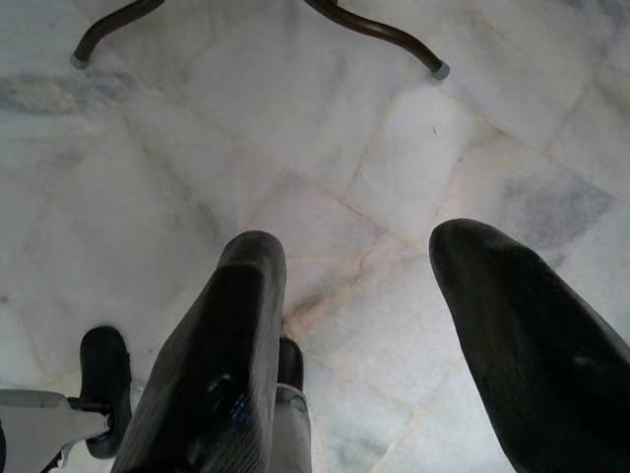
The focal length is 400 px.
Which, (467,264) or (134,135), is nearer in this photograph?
(467,264)

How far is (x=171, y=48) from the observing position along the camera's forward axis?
0.69 metres

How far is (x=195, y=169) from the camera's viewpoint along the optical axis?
66.3 centimetres

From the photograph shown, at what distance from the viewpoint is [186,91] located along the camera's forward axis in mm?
680

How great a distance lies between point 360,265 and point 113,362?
41.3cm

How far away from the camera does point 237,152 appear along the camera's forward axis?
0.67 m

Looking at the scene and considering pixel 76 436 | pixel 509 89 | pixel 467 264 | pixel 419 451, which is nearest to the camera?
pixel 467 264

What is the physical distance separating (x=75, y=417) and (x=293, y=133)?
19.70 inches

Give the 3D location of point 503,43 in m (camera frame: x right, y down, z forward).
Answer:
(0.335, -0.336, 0.698)

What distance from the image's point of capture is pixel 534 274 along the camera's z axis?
0.07 m

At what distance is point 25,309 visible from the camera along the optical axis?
2.092 feet

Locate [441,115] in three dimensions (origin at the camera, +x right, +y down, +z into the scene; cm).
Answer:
(21.8, -20.2, 67.8)

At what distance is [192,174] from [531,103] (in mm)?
593

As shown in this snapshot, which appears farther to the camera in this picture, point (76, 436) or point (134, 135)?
point (134, 135)

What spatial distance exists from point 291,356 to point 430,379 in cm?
22.3

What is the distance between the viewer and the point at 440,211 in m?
0.66

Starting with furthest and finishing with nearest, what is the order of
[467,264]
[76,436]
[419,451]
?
[419,451]
[76,436]
[467,264]

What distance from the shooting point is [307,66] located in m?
0.69

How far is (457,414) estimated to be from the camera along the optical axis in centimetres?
62.3

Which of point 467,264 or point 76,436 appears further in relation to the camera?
point 76,436

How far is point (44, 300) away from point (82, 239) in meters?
0.11

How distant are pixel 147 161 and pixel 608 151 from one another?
0.79m

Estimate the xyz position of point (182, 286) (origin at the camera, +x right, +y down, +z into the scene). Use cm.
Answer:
(-21.2, 8.4, 63.9)
